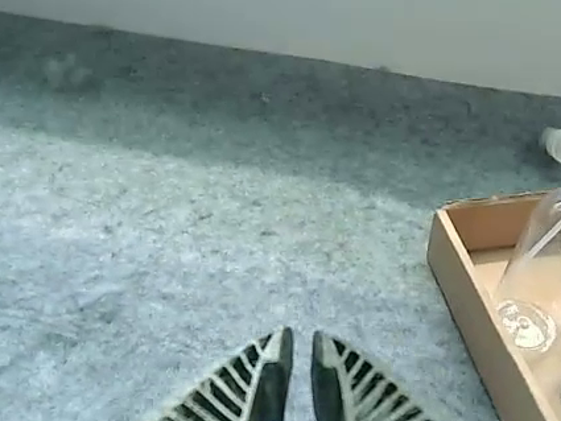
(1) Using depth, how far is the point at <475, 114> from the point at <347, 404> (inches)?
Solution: 16.0
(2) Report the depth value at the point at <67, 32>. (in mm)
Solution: 537
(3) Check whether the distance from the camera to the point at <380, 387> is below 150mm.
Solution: yes
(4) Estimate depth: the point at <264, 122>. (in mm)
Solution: 451
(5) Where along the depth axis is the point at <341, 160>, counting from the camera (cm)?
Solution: 42.1
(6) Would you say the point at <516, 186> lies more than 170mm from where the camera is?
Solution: yes
